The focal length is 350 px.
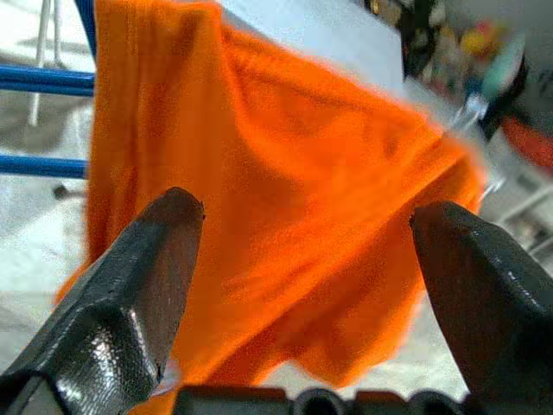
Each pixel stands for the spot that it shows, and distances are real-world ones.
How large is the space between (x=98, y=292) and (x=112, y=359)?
0.038ft

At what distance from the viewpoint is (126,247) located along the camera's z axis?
67mm

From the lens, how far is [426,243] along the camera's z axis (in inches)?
3.73

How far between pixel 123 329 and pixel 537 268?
7.6 centimetres

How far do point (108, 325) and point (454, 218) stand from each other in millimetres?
77

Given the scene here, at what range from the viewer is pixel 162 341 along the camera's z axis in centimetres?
7.1

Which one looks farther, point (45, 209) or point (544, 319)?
point (45, 209)

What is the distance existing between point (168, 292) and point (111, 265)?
14mm

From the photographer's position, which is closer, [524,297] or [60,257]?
[524,297]

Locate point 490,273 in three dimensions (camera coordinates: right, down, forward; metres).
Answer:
(0.042, 0.013, 0.068)

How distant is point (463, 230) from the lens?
7.8 centimetres

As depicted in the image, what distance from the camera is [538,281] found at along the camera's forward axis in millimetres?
63

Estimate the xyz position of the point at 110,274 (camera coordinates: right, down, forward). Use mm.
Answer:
(-29, 12, 62)

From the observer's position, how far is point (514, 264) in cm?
6.6

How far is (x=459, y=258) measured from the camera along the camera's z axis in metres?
0.077

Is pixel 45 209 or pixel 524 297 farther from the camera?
pixel 45 209

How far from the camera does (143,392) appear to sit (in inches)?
2.53

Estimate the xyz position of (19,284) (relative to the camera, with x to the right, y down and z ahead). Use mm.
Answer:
(-578, 181, 794)

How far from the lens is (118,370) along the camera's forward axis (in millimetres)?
60

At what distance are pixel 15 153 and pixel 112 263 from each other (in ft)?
3.516
